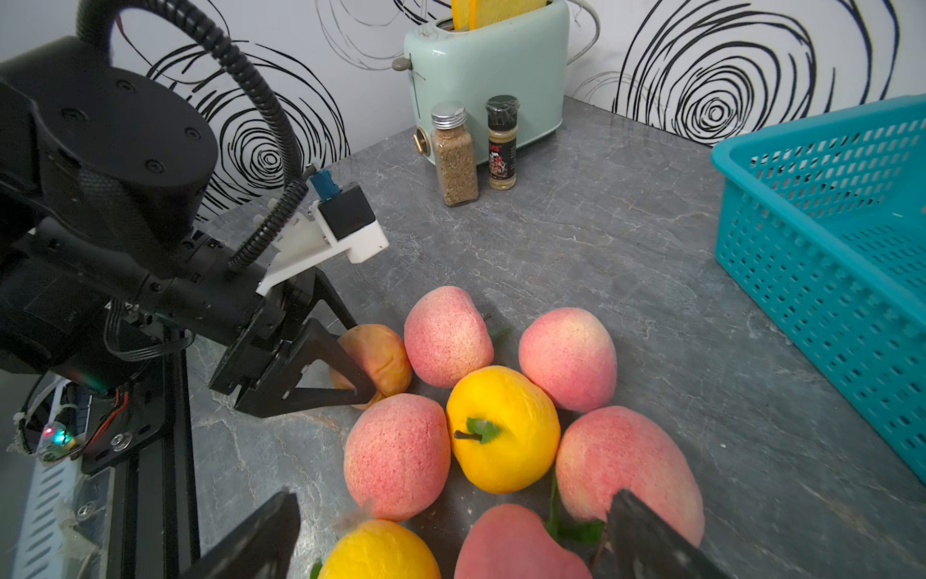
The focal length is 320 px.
A vertical partition drawn in the image halfway between the blushed peach near <625, 461> and the yellow peach near <381, 551> splits the picture in two. Which part holds the blushed peach near <625, 461>: right or left? -> Right
If the camera's far clipping plane were pulled steadily inward, which of the rosy peach near <515, 546> or the orange-blush peach near <381, 353> would get clipped first? -> The orange-blush peach
Should the photographer's focus distance for the orange-blush peach near <381, 353> be set farther or nearer compared with that for the rosy peach near <515, 546>? -> Farther
As the camera sees it, on which side, left or right, is the blushed peach near <625, 461> free to be touched without a sideways swipe also catching the yellow peach near <381, 551>? -> Right
From the camera's view, if a tape measure were pulled out from the gripper to reach the orange-blush peach near <381, 353>, which way would it extend, right or left? -> Left
If y grows downward from the top of the photo, does the orange-blush peach near <381, 353> have a smaller y than the rosy peach near <515, 546>? -> Yes
